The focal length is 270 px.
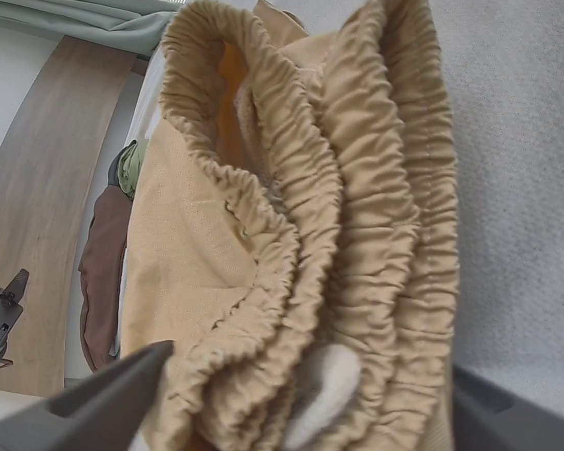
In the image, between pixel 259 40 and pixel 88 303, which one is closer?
pixel 259 40

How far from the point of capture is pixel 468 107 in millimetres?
63

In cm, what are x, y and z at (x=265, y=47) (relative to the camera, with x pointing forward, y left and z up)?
(6.5, 0.4, 5.0)

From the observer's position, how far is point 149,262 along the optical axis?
0.521 ft

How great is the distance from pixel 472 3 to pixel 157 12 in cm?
133.3

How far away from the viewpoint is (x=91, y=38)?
2.804ft

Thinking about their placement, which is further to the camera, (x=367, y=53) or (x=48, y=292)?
(x=48, y=292)

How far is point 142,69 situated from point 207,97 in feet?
4.63

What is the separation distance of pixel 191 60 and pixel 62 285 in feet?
3.19

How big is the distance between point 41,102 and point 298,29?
122.8cm

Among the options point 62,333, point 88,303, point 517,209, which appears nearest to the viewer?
point 517,209

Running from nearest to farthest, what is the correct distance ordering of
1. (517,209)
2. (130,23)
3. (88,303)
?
1. (517,209)
2. (88,303)
3. (130,23)

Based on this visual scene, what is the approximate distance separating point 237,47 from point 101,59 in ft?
4.65

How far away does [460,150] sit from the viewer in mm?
65

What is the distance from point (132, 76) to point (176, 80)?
4.471 feet

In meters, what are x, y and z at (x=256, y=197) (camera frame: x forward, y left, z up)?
(0.075, 0.007, 0.008)

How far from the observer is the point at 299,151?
0.230 feet

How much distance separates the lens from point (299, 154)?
7.0 centimetres

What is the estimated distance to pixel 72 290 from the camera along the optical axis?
2.421ft

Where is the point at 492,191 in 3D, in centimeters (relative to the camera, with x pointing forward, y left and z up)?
(5.7, -5.4, 0.8)

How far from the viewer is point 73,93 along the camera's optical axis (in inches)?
33.83

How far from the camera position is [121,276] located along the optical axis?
0.39 metres

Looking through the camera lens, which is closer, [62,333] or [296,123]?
[296,123]
